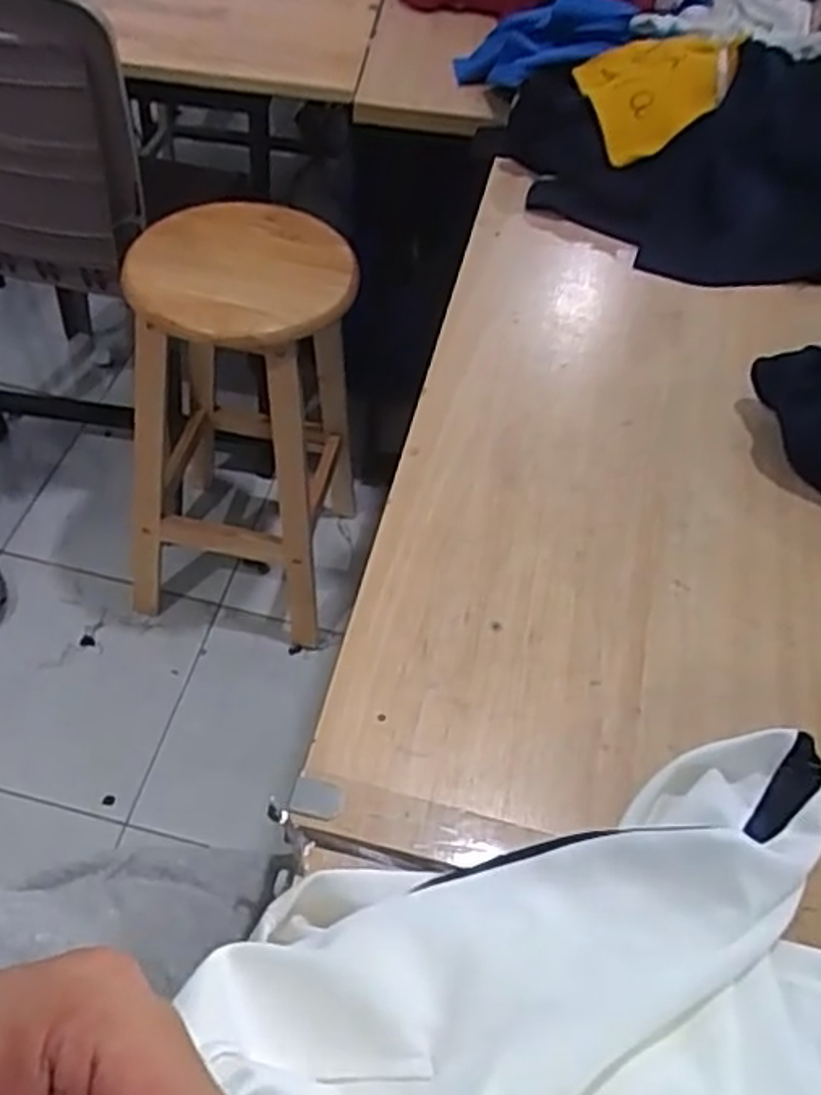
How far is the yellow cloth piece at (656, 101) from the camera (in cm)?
93.1
